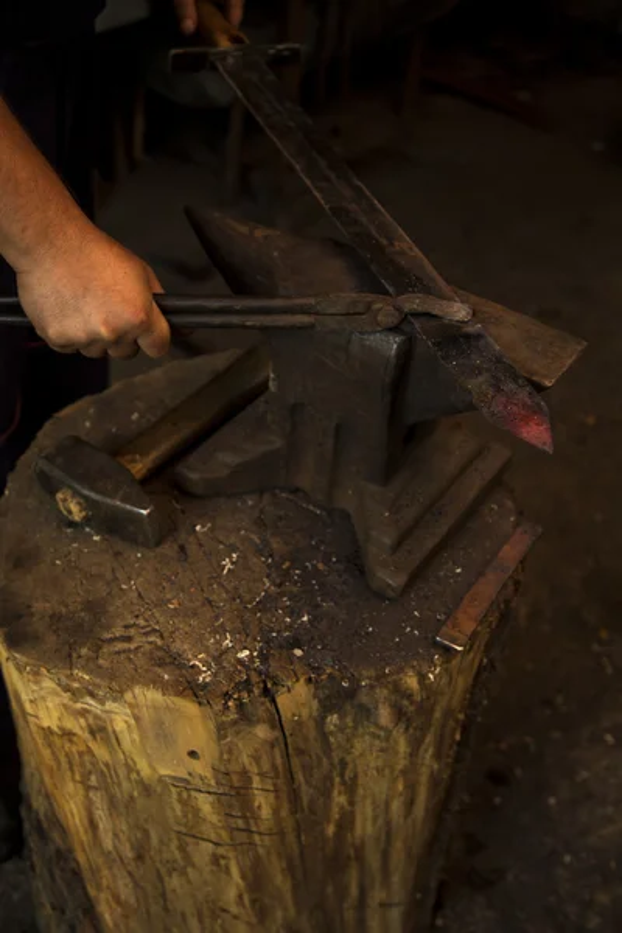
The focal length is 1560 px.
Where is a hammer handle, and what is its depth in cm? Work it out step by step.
Position in the image: (198, 414)
Opposite edges: (126, 468), (268, 359)
Apparent size = sqrt((268 - 126)^2 + (468 - 359)^2) = 179 px
Real size: about 15.4 cm
Depth = focal length * real size / apparent size = 1560 * 15.4 / 179 = 134.2 cm
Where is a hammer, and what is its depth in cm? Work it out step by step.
Position in the image: (131, 465)
Opposite edges: (66, 515), (268, 366)
Apparent size = sqrt((268 - 66)^2 + (515 - 366)^2) = 251 px
Real size: about 20.4 cm
Depth = focal length * real size / apparent size = 1560 * 20.4 / 251 = 126.8 cm
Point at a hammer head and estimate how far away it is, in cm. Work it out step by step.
Position in the image: (98, 492)
Opposite edges: (44, 454), (160, 538)
Apparent size = sqrt((160 - 44)^2 + (538 - 454)^2) = 143 px
Real size: about 11.5 cm
Depth = focal length * real size / apparent size = 1560 * 11.5 / 143 = 125.5 cm
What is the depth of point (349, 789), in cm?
126.2
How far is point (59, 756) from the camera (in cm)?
125.6
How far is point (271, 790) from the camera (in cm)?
124.2
